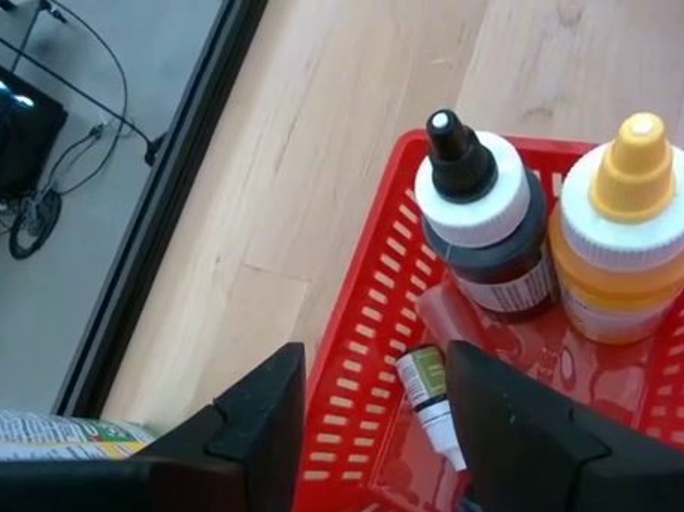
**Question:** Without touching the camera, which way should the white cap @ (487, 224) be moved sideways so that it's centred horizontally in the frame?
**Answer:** left

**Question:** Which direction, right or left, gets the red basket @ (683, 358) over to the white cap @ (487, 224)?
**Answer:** left

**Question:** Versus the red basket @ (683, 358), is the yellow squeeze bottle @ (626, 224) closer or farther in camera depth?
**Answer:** closer

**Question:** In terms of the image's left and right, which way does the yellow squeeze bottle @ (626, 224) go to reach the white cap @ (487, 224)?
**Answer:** left

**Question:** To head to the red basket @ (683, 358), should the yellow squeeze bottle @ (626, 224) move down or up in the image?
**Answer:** down

